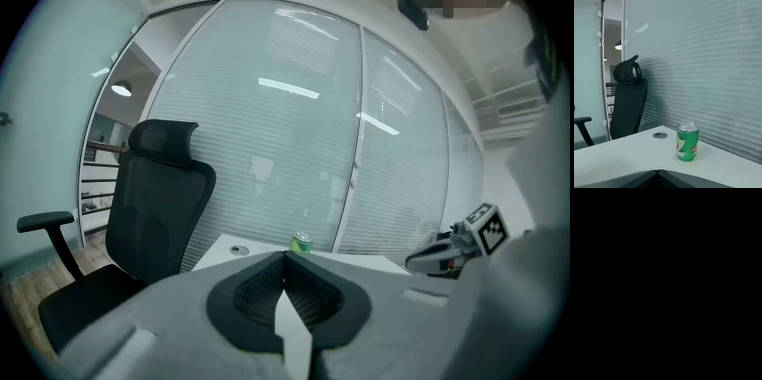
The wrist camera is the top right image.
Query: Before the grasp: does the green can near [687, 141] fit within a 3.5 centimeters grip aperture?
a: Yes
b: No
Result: b
